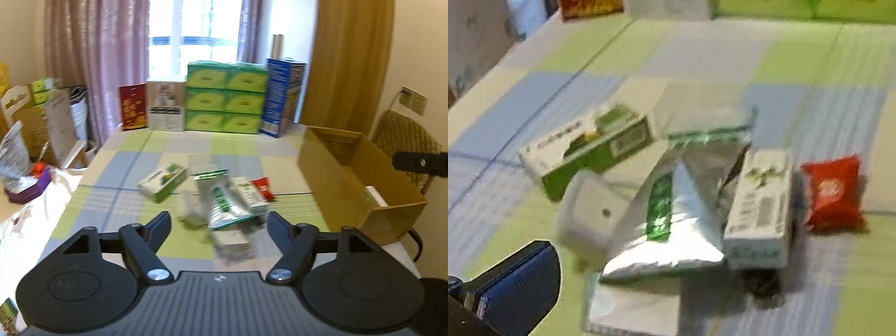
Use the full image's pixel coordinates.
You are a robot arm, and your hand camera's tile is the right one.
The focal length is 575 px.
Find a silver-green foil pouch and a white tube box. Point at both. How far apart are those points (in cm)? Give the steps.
Silver-green foil pouch: at (676, 212), depth: about 38.7 cm
White tube box: at (764, 205), depth: about 39.2 cm
Difference across the image: about 6.0 cm
Depth difference = 39.2 - 38.7 = 0.5 cm
Straight-line distance = sqrt(difference across the image^2 + depth difference^2) = sqrt(6.0^2 + 0.5^2) = 6.0 cm
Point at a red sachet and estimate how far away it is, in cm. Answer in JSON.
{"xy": [832, 193], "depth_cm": 42.4}
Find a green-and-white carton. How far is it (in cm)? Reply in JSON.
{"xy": [586, 149], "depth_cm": 49.5}
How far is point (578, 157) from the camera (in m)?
0.49
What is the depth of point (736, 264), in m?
0.36
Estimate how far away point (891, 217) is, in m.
0.42
